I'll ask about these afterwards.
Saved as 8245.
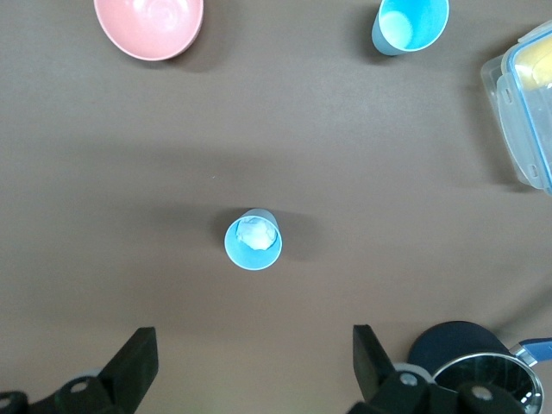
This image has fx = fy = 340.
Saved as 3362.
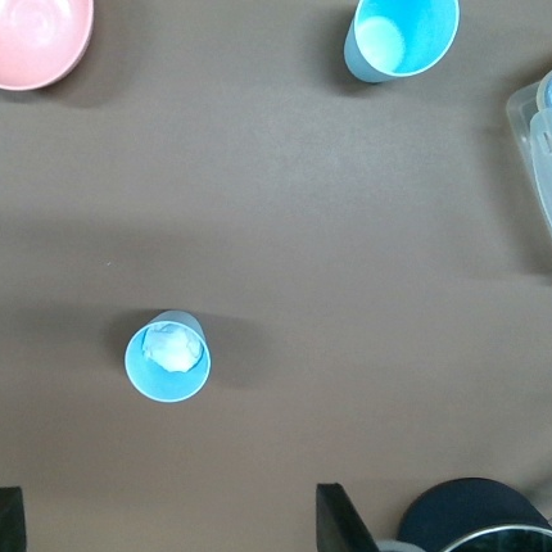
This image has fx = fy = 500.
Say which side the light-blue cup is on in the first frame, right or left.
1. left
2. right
2. right
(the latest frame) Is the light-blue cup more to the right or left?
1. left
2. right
2. right
